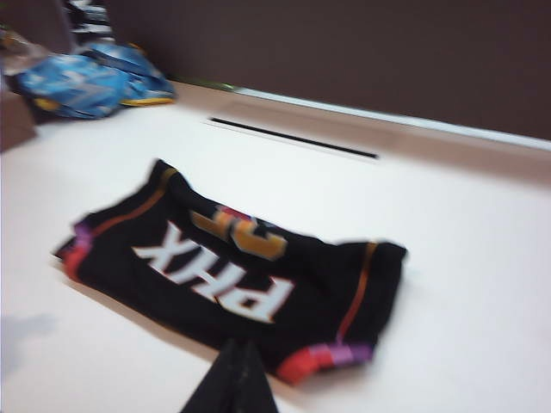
90 cm — is the surface at x=359, y=46 closer than that to the camera? Write 1 for yes and 0 for no.
Answer: 1
How far into the scene is the surface at x=227, y=48, counting from the camera? Use a full sentence.
Answer: The depth at the surface at x=227, y=48 is 84.1 cm.
The surface at x=450, y=292 — depth? Use a full sentence.
Answer: Measured from the camera, the surface at x=450, y=292 is 44.1 cm away.
How far away from the viewer does the surface at x=46, y=17 sit? Use a full sentence.
Answer: The estimated depth of the surface at x=46, y=17 from the camera is 130.2 cm.
What's the depth to the surface at x=223, y=320? Use a full sentence.
Answer: The distance from the camera to the surface at x=223, y=320 comes out to 40.5 cm.
The surface at x=485, y=264 — depth? Use a full sentence.
Answer: The camera sees the surface at x=485, y=264 at a depth of 46.8 cm.
Quick one: depth of the surface at x=153, y=73? Use a full sentence.
Answer: In this image, the depth of the surface at x=153, y=73 is roughly 92.5 cm.
How much distance lies between the surface at x=450, y=292 and the surface at x=359, y=46, point to point? Use a full sentence.
Answer: The distance separating the surface at x=450, y=292 and the surface at x=359, y=46 is roughly 45.2 cm.
